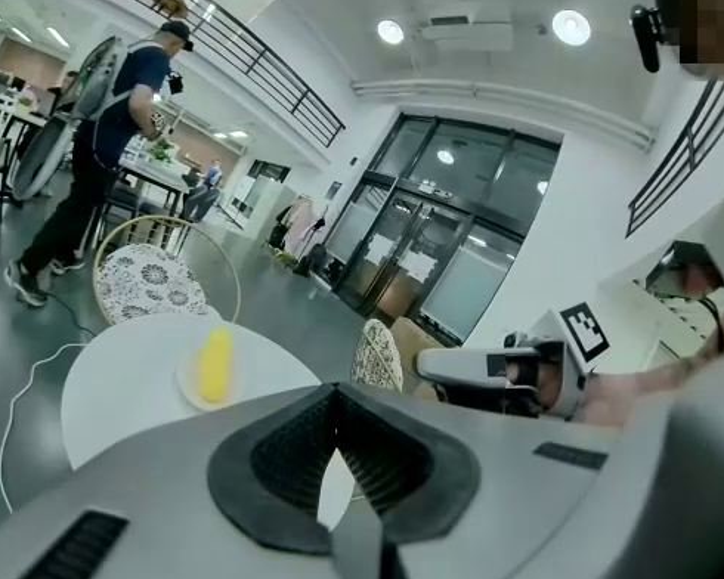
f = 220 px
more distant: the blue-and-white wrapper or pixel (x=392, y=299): not in frame
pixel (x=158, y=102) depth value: 8 ft
